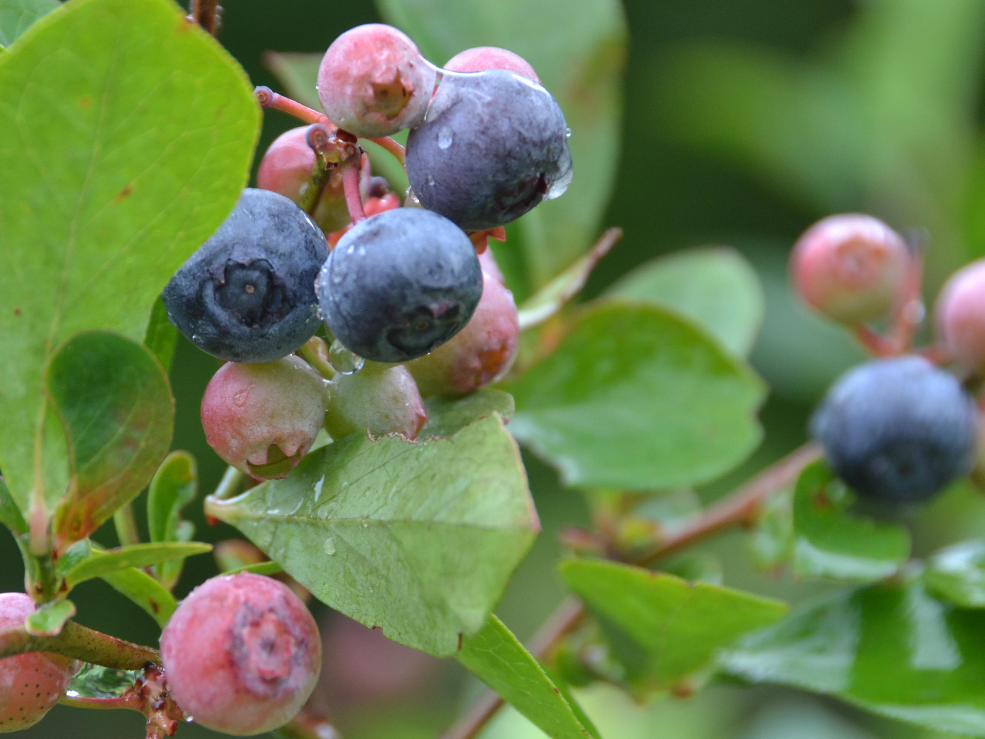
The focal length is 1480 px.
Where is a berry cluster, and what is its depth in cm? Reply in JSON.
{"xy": [367, 252], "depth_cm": 10.7}
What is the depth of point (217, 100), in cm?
10.5
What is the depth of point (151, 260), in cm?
10.9
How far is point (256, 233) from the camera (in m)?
0.11
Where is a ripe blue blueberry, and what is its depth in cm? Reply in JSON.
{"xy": [252, 283], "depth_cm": 11.0}
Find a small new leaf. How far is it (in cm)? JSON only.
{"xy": [105, 426], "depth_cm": 11.0}
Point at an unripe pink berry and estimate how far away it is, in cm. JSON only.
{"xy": [264, 415], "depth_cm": 11.5}
